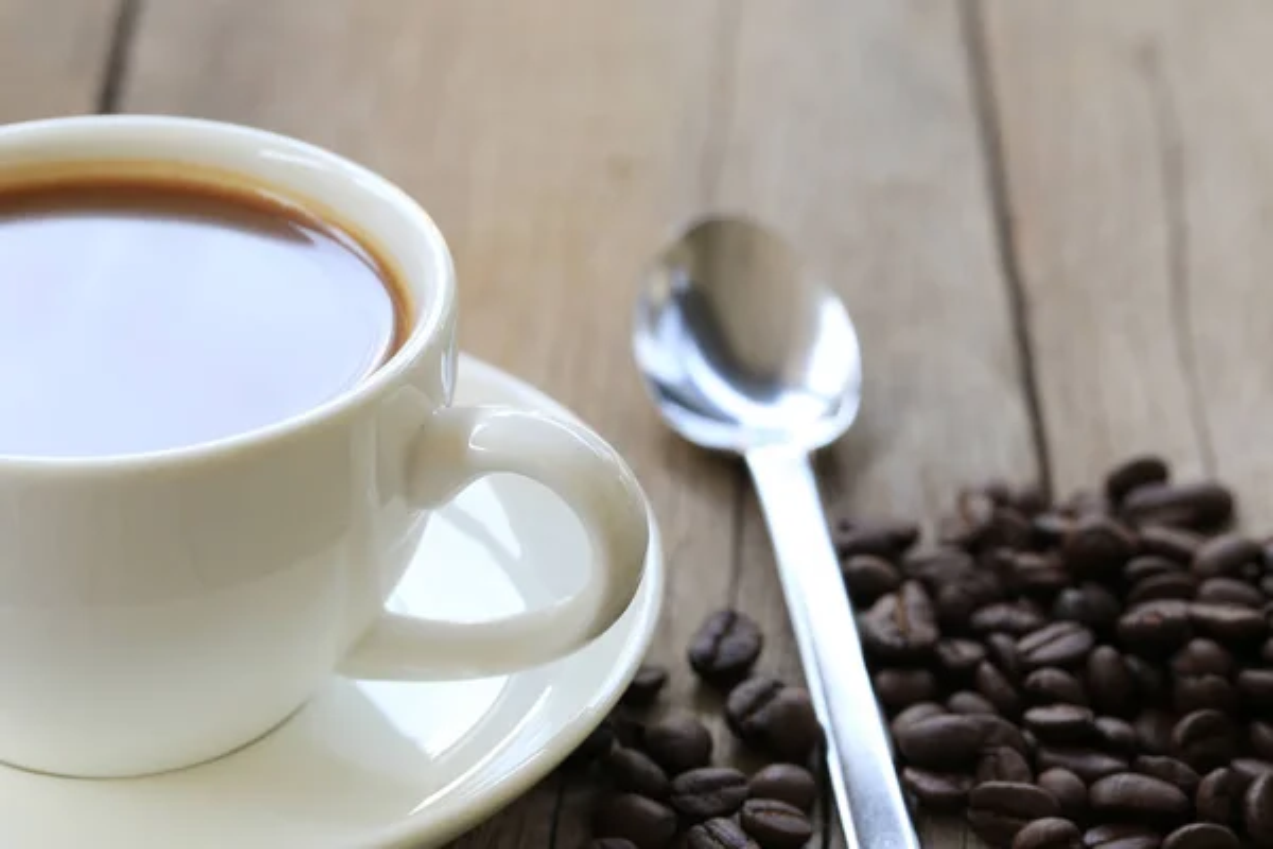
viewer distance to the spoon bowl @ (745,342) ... 38.3 centimetres
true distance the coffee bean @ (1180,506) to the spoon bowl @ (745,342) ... 6.4 centimetres
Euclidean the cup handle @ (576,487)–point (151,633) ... 4.6 centimetres
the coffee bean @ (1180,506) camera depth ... 36.9 centimetres
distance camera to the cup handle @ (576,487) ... 28.7 centimetres
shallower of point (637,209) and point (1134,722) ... point (1134,722)
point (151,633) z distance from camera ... 28.3 centimetres
